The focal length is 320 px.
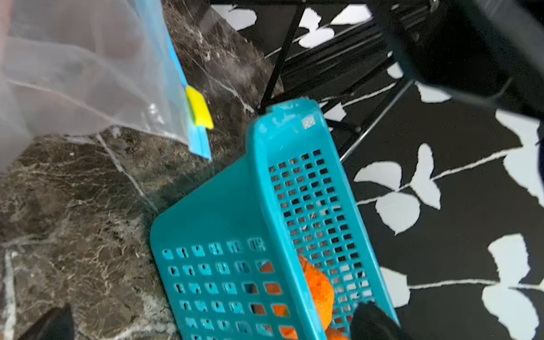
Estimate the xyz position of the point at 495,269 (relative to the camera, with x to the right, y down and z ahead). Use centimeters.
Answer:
(38.9, 16.2, 68.3)

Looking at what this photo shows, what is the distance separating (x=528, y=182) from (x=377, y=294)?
0.471m

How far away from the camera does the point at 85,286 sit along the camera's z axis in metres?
0.156

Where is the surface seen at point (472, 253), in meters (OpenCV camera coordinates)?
(0.360, 0.139, 0.694)

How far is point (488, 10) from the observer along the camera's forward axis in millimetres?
130

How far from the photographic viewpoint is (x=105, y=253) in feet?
0.567

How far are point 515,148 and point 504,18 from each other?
0.652 m

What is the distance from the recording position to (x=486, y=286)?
2.250ft

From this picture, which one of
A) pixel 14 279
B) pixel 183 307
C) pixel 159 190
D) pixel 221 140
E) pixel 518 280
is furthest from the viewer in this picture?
pixel 518 280

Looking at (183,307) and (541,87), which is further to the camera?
(183,307)

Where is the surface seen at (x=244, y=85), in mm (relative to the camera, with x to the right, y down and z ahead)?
(-45, -125, 486)

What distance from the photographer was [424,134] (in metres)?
0.721

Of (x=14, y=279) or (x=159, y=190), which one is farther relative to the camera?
(x=159, y=190)

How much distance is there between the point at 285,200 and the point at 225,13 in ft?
1.088

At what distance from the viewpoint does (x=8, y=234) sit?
12.5 cm

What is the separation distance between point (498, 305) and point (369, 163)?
310 millimetres

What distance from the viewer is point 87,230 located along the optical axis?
0.538ft

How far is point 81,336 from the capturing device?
14.9 cm

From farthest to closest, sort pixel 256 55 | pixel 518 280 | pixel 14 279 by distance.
1. pixel 518 280
2. pixel 256 55
3. pixel 14 279

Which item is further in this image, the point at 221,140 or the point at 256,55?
the point at 256,55

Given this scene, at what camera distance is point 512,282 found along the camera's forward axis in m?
0.676

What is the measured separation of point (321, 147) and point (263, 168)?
235 mm

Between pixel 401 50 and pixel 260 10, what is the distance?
408 mm
